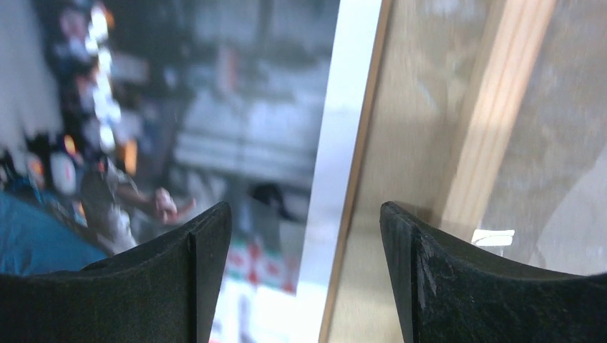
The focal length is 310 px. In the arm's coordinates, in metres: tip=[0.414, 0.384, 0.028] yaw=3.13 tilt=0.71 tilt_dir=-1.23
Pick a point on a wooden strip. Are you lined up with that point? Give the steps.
Wooden strip: at (519, 17)
Where the gripper would land if it went straight down: (310, 203)
Error right in the image: about 0.083 m
Error up in the image: about 0.082 m
Image right, in the arm's axes = (cos(yaw), sin(yaw)) = (cos(3.13), sin(3.13)) = (-1.000, 0.012)
Image up, in the arm's axes = (-sin(yaw), cos(yaw)) = (-0.012, -1.000)
Move = error right * image right + error up * image up = 0.083 * (-1.000, 0.012) + 0.082 * (-0.012, -1.000) = (-0.084, -0.081) m
New position = tip + move = (0.414, 0.384) + (-0.084, -0.081) = (0.330, 0.303) m
Distance to move = sqrt((-0.084)^2 + (-0.081)^2) = 0.117 m
Lined up (within 0.02 m)? 0.117 >= 0.02, so no
